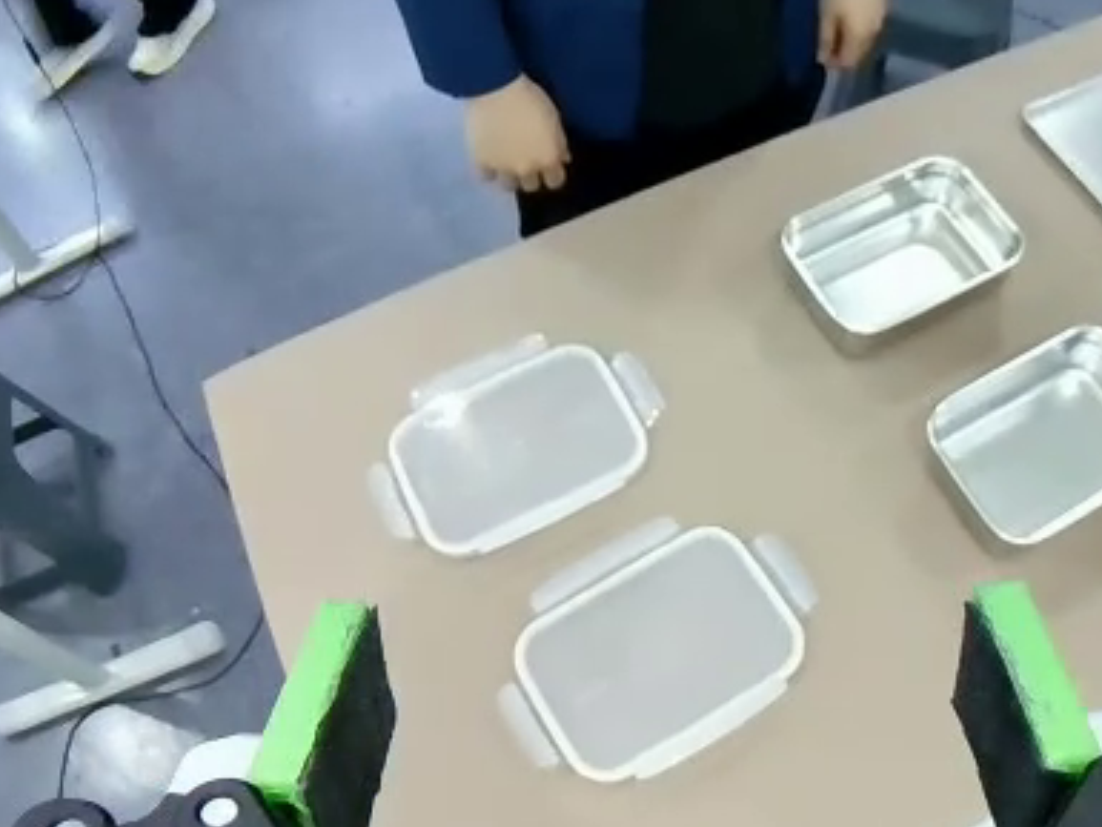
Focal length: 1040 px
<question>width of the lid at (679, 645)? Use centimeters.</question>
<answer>Best guess: 19.6 centimeters.</answer>
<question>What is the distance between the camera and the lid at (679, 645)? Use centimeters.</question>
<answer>That's 71.5 centimeters.</answer>
